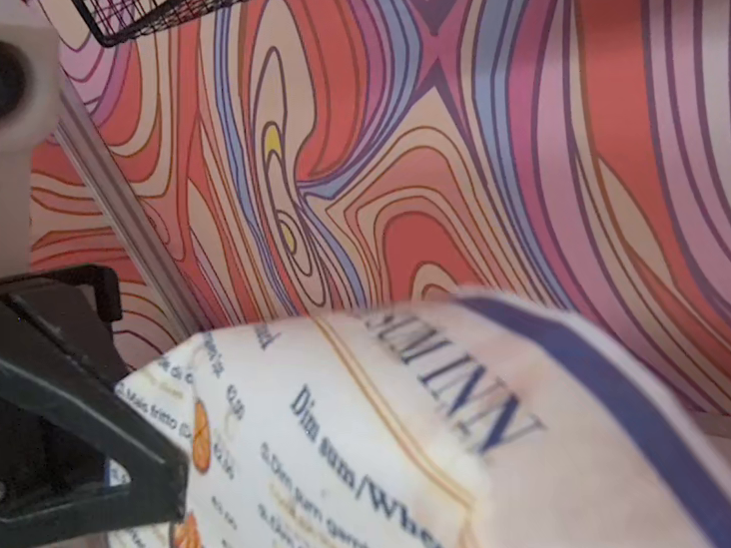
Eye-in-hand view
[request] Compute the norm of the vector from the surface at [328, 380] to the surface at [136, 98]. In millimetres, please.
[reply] 746 millimetres
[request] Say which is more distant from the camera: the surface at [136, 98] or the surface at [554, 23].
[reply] the surface at [136, 98]
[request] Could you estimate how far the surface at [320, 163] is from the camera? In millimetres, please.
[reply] 666 millimetres
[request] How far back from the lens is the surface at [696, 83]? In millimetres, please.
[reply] 426 millimetres
